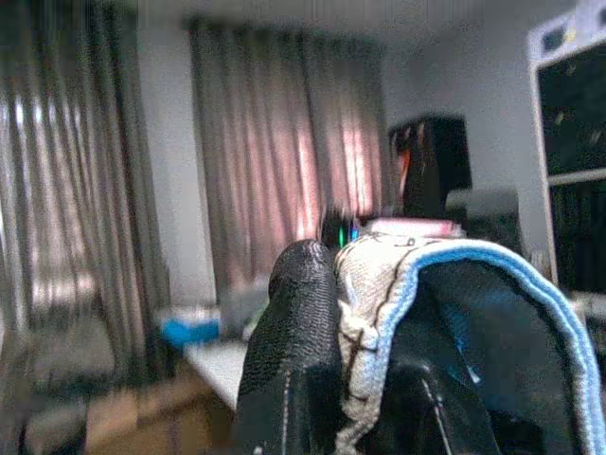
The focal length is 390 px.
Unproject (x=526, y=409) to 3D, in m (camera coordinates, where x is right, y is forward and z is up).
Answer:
(0.043, 0.075, -0.035)

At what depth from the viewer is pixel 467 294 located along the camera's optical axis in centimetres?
7.6

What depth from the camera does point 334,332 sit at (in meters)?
0.060

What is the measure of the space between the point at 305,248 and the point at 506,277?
0.037 metres

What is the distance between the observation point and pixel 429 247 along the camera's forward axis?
0.215 ft

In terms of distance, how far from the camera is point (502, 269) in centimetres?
6.8

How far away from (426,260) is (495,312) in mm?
22

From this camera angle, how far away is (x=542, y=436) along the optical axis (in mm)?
72

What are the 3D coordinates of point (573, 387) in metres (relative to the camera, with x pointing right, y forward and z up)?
(0.048, 0.069, -0.028)

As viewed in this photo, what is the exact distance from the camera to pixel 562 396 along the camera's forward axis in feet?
0.232

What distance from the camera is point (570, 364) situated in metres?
0.069

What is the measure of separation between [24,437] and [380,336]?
1.192 m

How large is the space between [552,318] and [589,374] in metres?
0.011

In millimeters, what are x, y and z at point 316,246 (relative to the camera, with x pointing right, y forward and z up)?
(2, 78, -3)

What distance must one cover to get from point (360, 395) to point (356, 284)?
0.019m

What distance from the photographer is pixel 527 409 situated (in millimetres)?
75

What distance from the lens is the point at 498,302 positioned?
7.4cm
